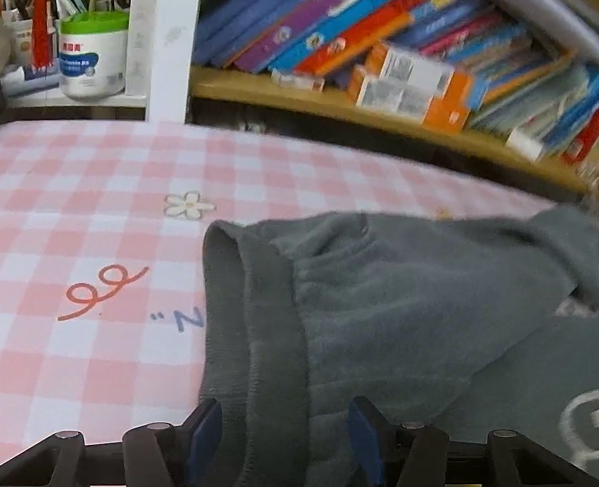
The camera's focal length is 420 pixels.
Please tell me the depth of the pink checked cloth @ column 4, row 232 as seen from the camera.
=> around 9.6 inches
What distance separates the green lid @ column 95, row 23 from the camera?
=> around 15.3 inches
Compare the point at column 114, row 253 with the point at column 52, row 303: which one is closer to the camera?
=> the point at column 52, row 303
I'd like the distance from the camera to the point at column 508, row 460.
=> around 2.8 inches
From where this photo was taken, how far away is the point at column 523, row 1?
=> around 15.2 inches
